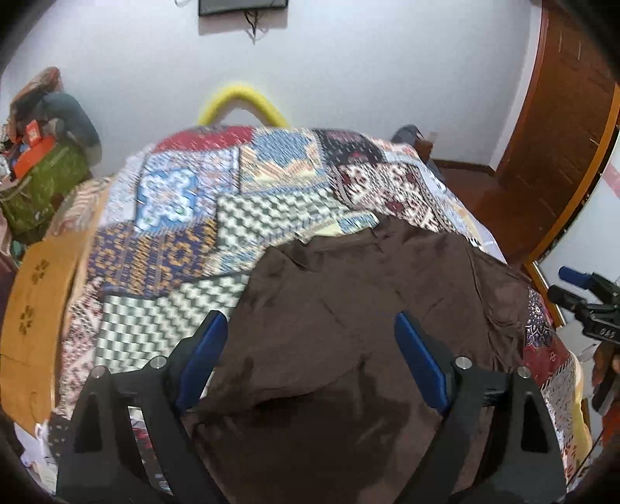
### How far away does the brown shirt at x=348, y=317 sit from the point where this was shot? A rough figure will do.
9 in

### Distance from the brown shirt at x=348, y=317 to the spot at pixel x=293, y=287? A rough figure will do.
3 in

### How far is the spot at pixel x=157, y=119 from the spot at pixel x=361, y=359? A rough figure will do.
54 in

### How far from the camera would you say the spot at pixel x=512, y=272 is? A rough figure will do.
10 in

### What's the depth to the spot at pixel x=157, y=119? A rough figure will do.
37 in

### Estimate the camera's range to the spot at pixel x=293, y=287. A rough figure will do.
10 in

